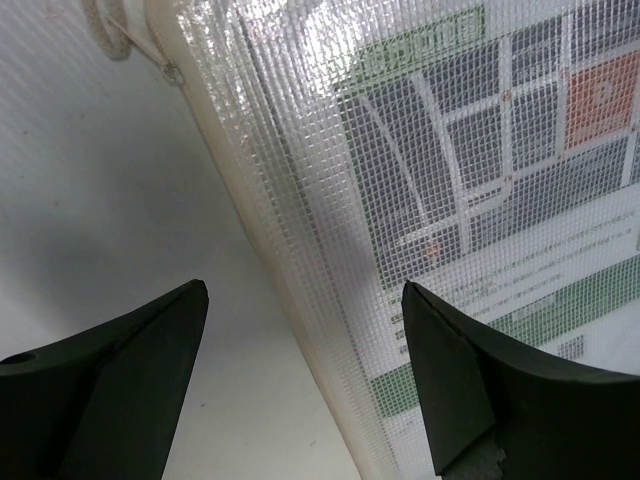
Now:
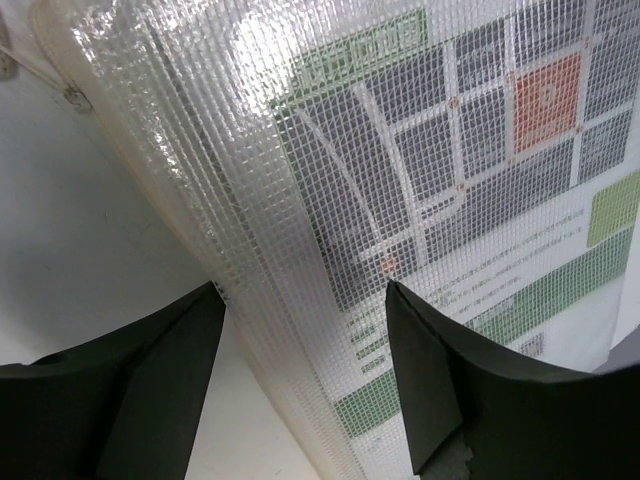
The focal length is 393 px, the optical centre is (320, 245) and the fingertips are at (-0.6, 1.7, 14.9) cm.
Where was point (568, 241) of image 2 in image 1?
[616, 242]
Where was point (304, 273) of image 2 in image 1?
[351, 245]
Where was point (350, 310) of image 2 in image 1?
[393, 289]
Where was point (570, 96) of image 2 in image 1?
[627, 94]
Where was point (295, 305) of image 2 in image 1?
[341, 278]
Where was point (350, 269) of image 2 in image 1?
[395, 249]
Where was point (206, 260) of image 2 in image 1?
[265, 221]
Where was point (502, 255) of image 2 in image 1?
[546, 250]
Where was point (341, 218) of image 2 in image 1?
[390, 198]
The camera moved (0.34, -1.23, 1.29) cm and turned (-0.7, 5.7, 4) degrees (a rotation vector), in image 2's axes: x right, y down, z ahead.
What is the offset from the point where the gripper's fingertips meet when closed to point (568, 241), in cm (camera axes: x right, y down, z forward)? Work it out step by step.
Same point in image 1: (616, 242)
Lens distortion: small
Without the rotation = (616, 242) rotated by (0.7, -5.7, -4) degrees = (558, 220)
Shift in y = 220 - 241 = -21 px
Pixels from centre = 220 - 245 = -25 px
Depth = (focal length · move down - pixels from centre · move ahead) / shift = (393 · (-1.23) - (-25) · 1.29) / (-21) = (-483.39 - (-32.25)) / (-21) = -451.14 / (-21) = 21.5 cm
Right of the camera = (x - centre x) · depth / focal length = (568 - 320) · 21.5 / 393 = 13.6 cm
Down from the camera = (y - centre y) · depth / focal length = (241 - 245) · 21.5 / 393 = -0.2 cm
Offset = (right, down, depth) - fingertips = (13.6, -0.2, 21.5) - (-0.6, 1.7, 14.9) = (14.2, -1.9, 6.6) cm
If I closed now, would that point be between the fingertips? no
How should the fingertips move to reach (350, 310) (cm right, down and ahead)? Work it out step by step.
Same point in image 1: (393, 289)
Lens distortion: small
Without the rotation = (393, 289) rotated by (0.7, -5.7, -4) degrees = (356, 280)
Shift in y = 280 - 310 = -30 px
Pixels from centre = 280 - 245 = 35 px
Depth = (focal length · move down - pixels from centre · move ahead) / shift = (393 · (-1.23) - 35 · 1.29) / (-30) = (-483.39 - 45.15) / (-30) = -528.54 / (-30) = 17.6 cm
Right of the camera = (x - centre x) · depth / focal length = (350 - 320) · 17.6 / 393 = 1.3 cm
Down from the camera = (y - centre y) · depth / focal length = (310 - 245) · 17.6 / 393 = 2.9 cm
Offset = (right, down, depth) - fingertips = (1.3, 2.9, 17.6) - (-0.6, 1.7, 14.9) = (1.9, 1.2, 2.7) cm
If I closed now, would that point be between the fingertips? no
